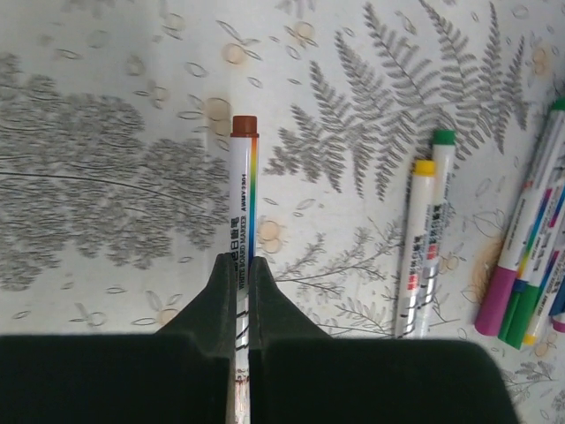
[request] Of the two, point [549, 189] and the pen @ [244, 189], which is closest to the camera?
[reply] Pretty sure it's the pen @ [244, 189].
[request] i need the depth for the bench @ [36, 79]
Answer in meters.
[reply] About 0.134m.
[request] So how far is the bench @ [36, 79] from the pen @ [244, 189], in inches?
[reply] Approximately 3.5in.
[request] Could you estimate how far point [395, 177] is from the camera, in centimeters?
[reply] Somewhere near 20.0cm.
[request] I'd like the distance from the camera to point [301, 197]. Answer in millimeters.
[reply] Somewhere near 183mm.
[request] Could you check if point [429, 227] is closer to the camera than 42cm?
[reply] yes
